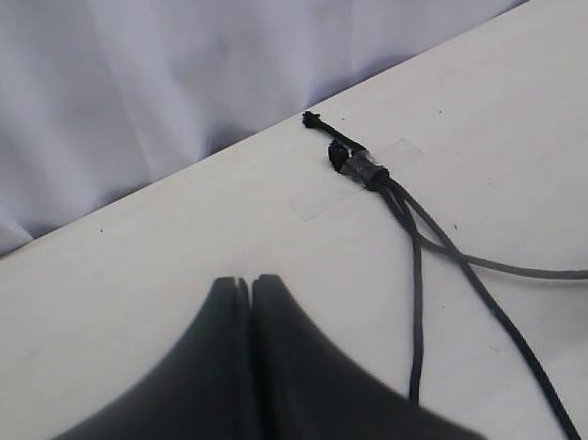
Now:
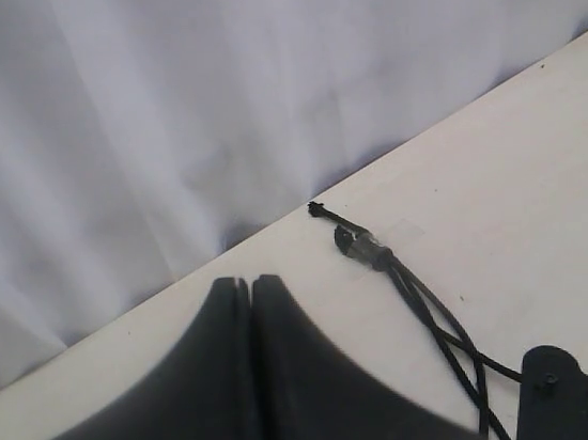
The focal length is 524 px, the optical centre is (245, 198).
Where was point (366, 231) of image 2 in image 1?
[363, 148]
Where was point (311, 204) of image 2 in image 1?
[307, 114]
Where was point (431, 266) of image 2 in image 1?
[427, 191]
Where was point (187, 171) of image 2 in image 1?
[177, 60]
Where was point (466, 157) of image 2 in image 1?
[477, 80]
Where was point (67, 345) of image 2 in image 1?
[32, 236]
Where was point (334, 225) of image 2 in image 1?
[329, 139]
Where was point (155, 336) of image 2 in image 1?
[128, 237]
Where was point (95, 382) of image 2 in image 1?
[62, 278]
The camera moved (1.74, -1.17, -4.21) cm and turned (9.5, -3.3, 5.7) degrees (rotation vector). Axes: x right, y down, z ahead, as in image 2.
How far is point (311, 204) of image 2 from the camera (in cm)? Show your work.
Match in image 1: (307, 114)
Lens distortion: small
With the camera's turn undone = (307, 114) rotated by (-9.5, 3.3, -5.7) degrees = (332, 194)
Parallax in x = 332 − 311 = 21 px
Pixels from centre = 332 − 245 = 87 px
Depth = (focal length × move right − pixels from centre × move ahead) / parallax = (524 × 1.74 − 87 × (-4.21)) / 21 = (911.76 − (-366.27)) / 21 = 1278.03 / 21 = 60.9 cm
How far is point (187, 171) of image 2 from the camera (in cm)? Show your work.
Match in image 1: (177, 60)
Lens distortion: small
With the camera's turn undone = (177, 60) rotated by (-9.5, 3.3, -5.7) degrees = (200, 156)
Parallax in y = 156 − 171 = -15 px
Pixels from centre = 156 − 198 = -42 px
Depth = (focal length × move down − pixels from centre × move ahead) / parallax = (524 × (-1.17) − (-42) × (-4.21)) / (-15) = (-613.08 − 176.82) / (-15) = -789.9 / (-15) = 52.7 cm
